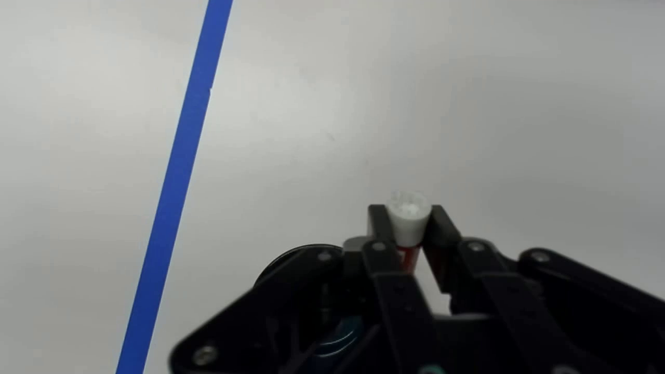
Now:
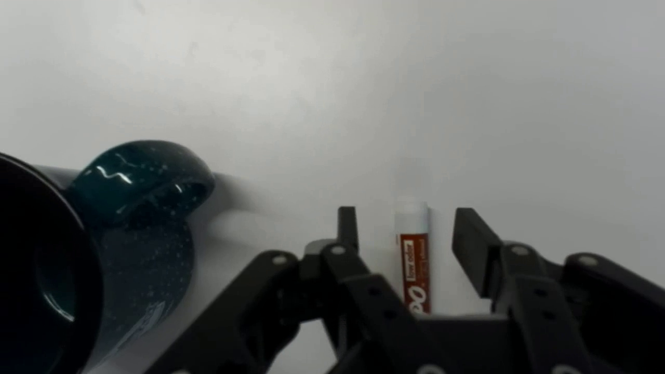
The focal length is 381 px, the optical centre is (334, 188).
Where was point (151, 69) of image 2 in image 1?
[341, 180]
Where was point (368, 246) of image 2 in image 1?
hidden
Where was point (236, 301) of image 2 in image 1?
on the gripper
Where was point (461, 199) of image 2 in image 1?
hidden
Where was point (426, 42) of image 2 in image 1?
[512, 163]
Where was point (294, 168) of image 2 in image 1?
hidden
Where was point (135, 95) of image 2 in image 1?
[331, 197]
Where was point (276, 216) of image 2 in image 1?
[426, 273]
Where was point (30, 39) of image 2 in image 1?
[259, 162]
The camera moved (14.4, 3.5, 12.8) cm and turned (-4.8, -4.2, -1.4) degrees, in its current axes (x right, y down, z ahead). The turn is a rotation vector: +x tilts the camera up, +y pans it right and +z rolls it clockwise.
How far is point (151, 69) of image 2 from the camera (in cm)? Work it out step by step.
Match in image 1: (341, 180)
Lens distortion: small
With the camera's turn undone = (341, 180) rotated by (4.8, 4.2, 1.4) degrees = (370, 148)
Shift in x = 370 − 151 = 219 px
Pixels from centre = 370 − 334 = 36 px
Depth = (focal length × move right − pixels from centre × move ahead) ÷ shift = (381 × 14.4 − 36 × 12.8) ÷ 219 = (5486.4 − 460.8) ÷ 219 = 5025.6 ÷ 219 = 22.9 cm
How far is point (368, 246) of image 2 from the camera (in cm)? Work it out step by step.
Match in image 1: hidden, so can't triangulate
Depth ≈ 22.1 cm
